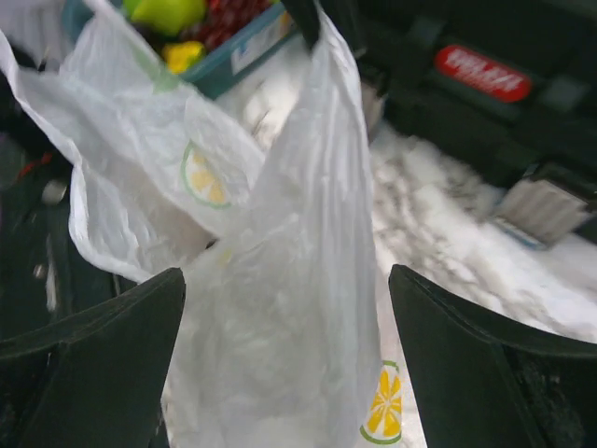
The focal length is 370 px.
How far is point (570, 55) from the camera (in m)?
0.260
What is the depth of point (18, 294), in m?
0.410
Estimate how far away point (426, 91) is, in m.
0.342
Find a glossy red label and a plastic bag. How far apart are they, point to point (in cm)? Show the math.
Glossy red label: at (459, 63), depth: about 31.3 cm
Plastic bag: at (166, 167), depth: about 28.2 cm
Gap in the image plane: about 25.9 cm
Depth gap = 31.3 - 28.2 = 3.1 cm
Total distance = sqrt(gap in the image plane^2 + depth gap^2) = sqrt(25.9^2 + 3.1^2) = 26.1 cm
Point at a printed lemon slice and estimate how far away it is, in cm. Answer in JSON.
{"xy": [382, 429], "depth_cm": 32.7}
